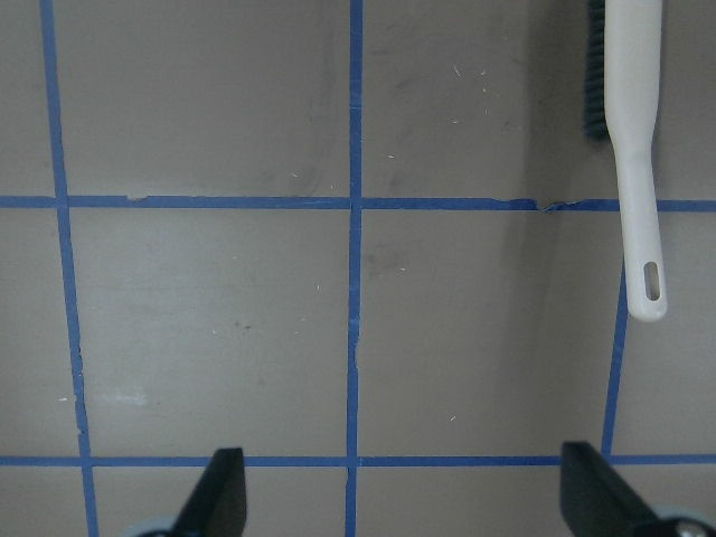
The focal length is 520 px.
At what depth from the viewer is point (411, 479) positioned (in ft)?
1.602

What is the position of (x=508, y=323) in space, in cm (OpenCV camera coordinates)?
(13.2, 4.7, 45.9)

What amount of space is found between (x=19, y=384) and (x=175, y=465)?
156 mm

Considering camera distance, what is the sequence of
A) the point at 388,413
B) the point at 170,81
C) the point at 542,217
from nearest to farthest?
the point at 170,81 < the point at 542,217 < the point at 388,413

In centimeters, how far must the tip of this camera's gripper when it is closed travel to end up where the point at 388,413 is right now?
32.2

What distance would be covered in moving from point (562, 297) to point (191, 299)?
1.057ft

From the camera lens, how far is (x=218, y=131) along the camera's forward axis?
1.379 feet

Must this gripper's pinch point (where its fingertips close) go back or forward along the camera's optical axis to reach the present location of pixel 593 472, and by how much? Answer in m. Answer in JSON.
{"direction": "back", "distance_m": 0.034}

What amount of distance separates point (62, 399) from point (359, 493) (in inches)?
11.21

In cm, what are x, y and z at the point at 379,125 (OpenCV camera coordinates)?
(1.6, -11.8, 42.2)

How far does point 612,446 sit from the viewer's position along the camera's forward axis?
0.485 meters

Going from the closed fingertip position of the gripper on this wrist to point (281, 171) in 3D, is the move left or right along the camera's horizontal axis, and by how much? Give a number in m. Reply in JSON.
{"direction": "left", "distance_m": 0.077}

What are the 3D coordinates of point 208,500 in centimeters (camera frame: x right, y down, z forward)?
(-3.4, 5.2, 11.7)

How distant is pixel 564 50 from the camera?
0.413 m

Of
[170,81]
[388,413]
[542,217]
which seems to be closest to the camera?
[170,81]

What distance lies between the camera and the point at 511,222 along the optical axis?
0.441 m

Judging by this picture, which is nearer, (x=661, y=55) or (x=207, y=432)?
(x=661, y=55)

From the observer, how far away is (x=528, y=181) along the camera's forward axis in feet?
1.424

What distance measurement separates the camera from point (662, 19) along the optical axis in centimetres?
40.9

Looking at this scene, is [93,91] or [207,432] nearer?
[93,91]

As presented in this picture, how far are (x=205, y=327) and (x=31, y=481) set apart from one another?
227 millimetres

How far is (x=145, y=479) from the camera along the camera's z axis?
48.3 centimetres

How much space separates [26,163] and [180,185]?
126 mm

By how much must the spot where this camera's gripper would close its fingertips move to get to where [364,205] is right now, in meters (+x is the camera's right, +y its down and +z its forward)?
(-0.008, -0.112, 0.275)

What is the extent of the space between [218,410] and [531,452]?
292 mm

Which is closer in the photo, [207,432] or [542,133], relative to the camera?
[542,133]

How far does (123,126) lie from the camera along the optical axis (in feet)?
1.372
